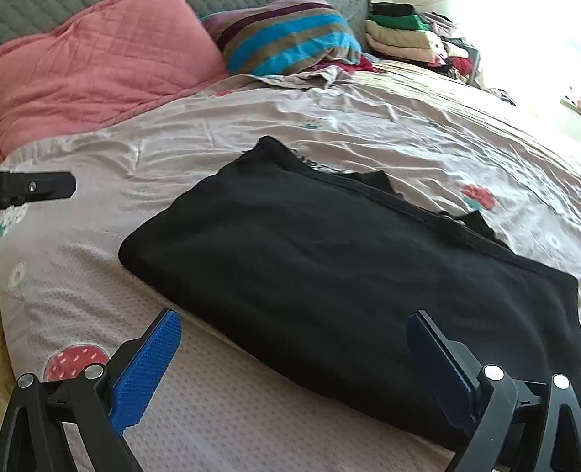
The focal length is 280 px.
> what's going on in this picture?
a robot gripper is held over a bed with a dark folded garment laid out on a printed sheet, with pillows and a stack of folded fabric behind it.
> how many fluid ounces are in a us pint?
there are 16 us fluid ounces in a us pint.
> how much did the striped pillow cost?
i can't tell its price from a photo.
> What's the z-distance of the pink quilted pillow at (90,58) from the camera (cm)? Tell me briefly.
Roughly 43 centimetres from the viewpoint.
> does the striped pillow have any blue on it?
yes, it has blue stripes.
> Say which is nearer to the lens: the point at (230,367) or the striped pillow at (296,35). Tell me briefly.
The closer one is the point at (230,367).
